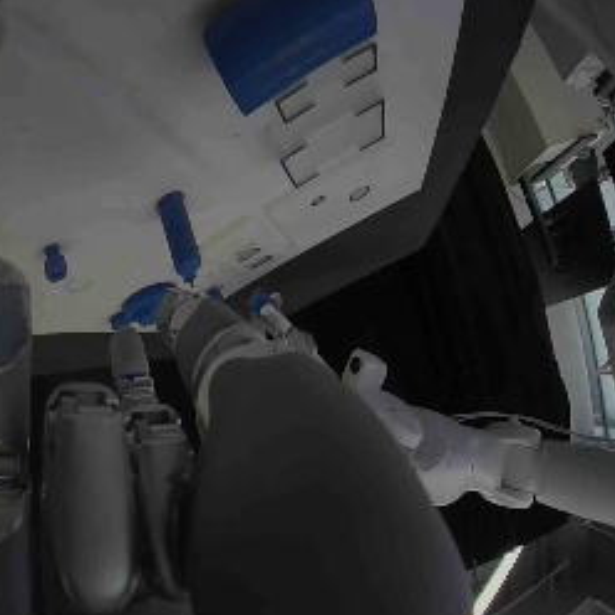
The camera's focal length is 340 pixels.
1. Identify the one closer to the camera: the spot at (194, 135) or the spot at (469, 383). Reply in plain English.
The nearer one is the spot at (194, 135).
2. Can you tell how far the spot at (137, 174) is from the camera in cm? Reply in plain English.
It's 14.9 centimetres away.
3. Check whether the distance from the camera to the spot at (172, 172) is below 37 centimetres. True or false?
true
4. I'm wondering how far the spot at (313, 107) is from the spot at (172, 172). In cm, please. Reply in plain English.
Roughly 7.9 centimetres in a straight line.
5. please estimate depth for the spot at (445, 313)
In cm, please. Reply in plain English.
Depth: 148.4 centimetres.
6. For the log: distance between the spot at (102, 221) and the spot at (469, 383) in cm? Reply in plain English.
It comes to 157.1 centimetres.
